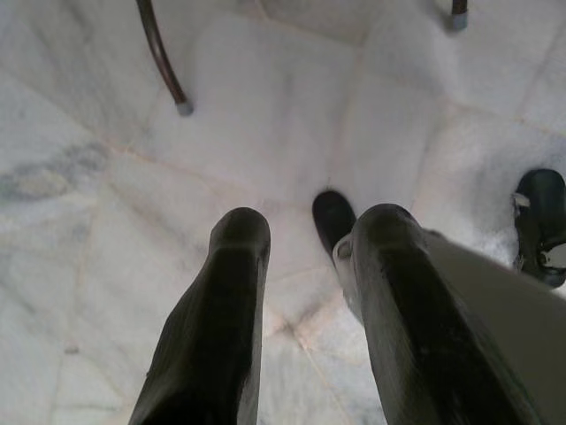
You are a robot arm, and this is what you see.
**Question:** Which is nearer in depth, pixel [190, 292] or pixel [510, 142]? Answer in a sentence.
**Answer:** Pixel [190, 292] is nearer the lens.

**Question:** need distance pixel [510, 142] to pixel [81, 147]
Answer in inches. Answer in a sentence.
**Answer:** That's roughly 28.9 inches.

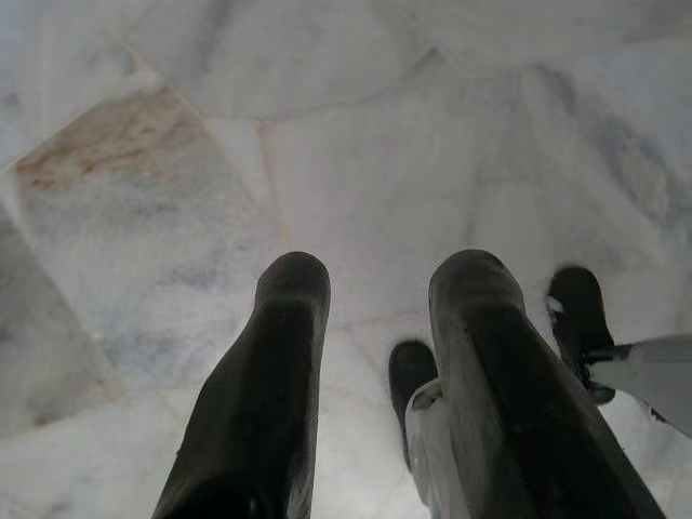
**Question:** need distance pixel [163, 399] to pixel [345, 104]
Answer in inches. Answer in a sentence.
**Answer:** That's roughly 19.2 inches.

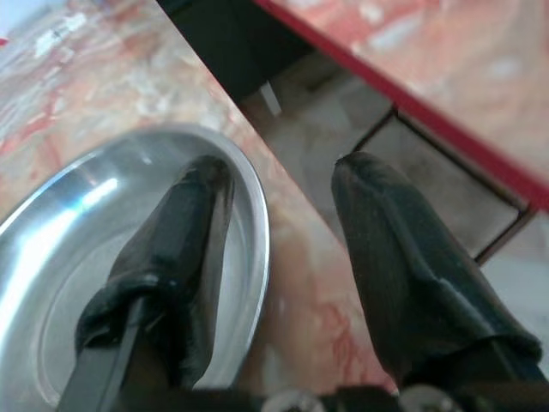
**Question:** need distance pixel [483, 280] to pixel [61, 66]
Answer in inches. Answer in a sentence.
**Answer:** That's roughly 21.1 inches.

